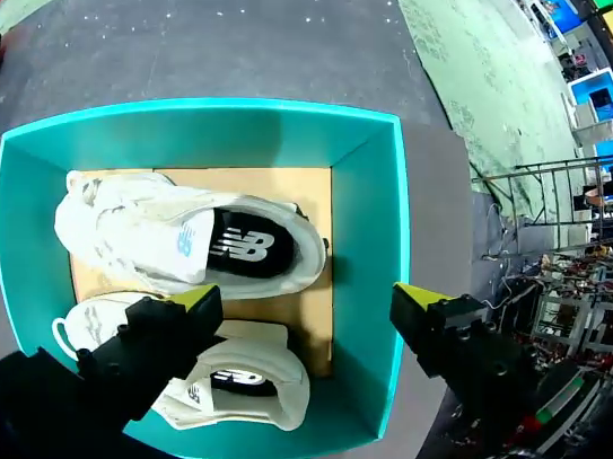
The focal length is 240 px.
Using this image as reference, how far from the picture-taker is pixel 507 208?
1.465 meters

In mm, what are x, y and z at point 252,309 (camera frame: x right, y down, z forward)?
(-62, 93, 262)

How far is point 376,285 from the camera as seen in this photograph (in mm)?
186

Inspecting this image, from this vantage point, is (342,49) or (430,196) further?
(342,49)

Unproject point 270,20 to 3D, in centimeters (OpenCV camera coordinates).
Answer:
(-21.5, -119.9, 98.5)

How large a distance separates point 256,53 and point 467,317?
1352 millimetres

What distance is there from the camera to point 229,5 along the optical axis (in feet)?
3.001

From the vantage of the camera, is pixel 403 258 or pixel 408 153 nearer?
pixel 403 258

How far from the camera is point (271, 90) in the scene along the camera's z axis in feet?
3.325

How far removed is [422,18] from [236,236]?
2.303 meters

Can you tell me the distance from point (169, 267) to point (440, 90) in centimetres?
180.5

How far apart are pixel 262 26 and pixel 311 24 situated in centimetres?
30.1

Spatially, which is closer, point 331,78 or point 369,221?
point 369,221

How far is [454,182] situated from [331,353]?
0.327m

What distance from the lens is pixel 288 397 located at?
16.8cm

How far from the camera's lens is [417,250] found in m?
0.323

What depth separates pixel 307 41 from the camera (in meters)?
1.044

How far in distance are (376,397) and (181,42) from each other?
60.96 inches

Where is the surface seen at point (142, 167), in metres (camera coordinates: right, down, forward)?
(-0.187, -0.065, 0.220)

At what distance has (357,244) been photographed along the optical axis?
0.720 feet

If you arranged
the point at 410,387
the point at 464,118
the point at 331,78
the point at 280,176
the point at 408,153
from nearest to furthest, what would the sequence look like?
the point at 280,176, the point at 408,153, the point at 410,387, the point at 331,78, the point at 464,118

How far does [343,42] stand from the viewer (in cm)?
109.4

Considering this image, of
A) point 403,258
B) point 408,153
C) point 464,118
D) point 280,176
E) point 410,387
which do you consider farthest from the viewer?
point 464,118
